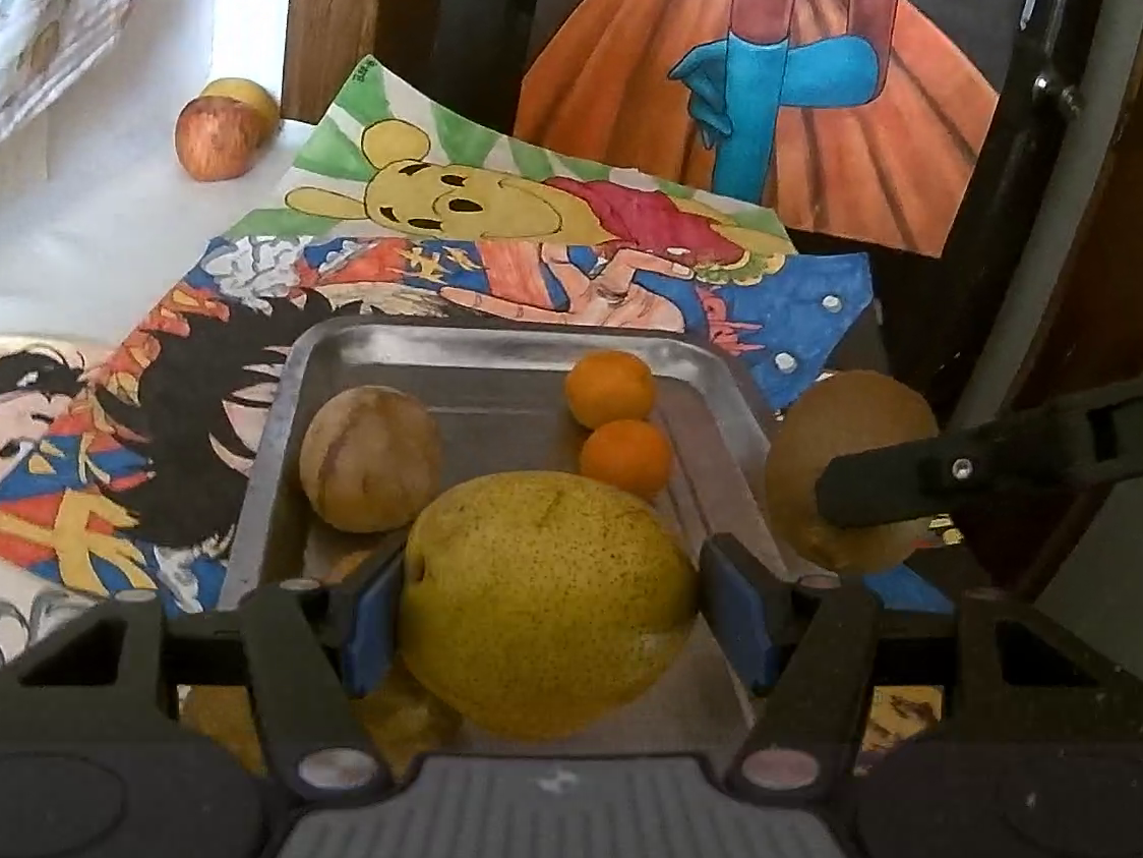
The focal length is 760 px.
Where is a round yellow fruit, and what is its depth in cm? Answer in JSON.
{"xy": [550, 594], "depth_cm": 11.6}
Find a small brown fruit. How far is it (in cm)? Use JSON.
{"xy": [369, 452], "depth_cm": 23.2}
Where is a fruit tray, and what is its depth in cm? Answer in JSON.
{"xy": [488, 379], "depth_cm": 33.5}
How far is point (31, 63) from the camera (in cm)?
30.6
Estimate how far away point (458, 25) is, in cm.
75.1
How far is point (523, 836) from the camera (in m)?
0.051
